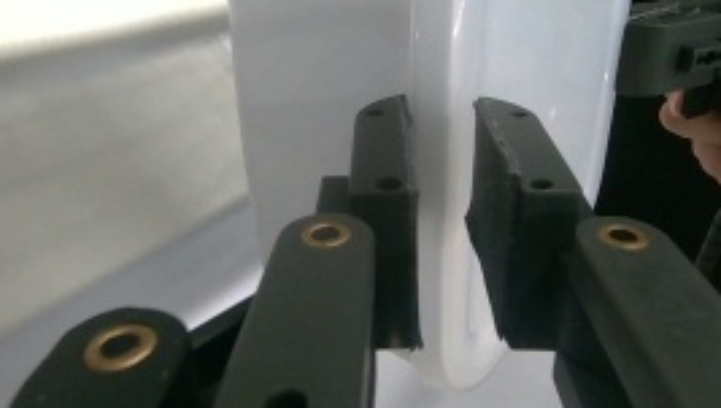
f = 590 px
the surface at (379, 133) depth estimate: 10.1 centimetres
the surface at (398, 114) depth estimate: 10.7 centimetres
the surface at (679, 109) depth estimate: 24.1 centimetres
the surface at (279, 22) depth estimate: 15.6 centimetres
